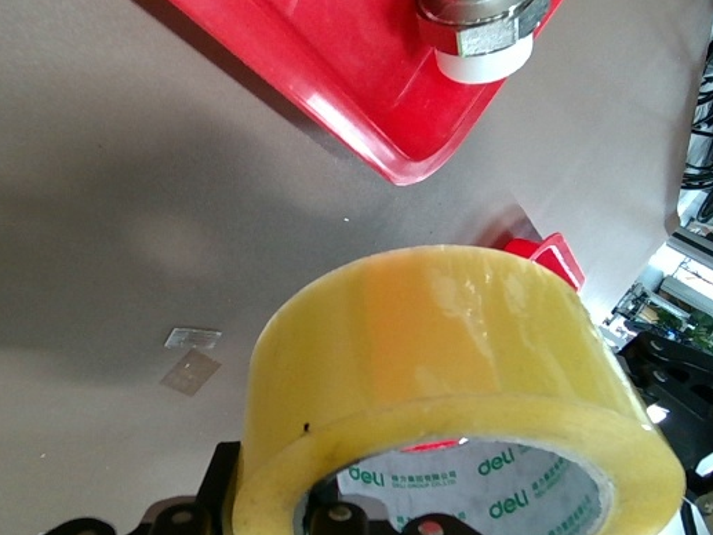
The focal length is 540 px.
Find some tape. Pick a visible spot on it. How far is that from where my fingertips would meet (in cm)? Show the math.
Where the fingertips would meet: pixel (275, 472), depth ≈ 16.4 cm
Tape: pixel (462, 350), depth ≈ 10.6 cm
Forward = object depth − fingertip depth = 10.6 − 16.4 = -5.8 cm
Right of the fingertips ≈ 4.1 cm
Down from the fingertips ≈ -4.6 cm
Total distance = √(forward² + right² + down²) = √((-5.8)² + 4.1² + (-4.6)²) = 8.5 cm
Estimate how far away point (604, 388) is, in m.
0.108
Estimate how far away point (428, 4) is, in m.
0.197
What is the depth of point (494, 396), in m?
0.099
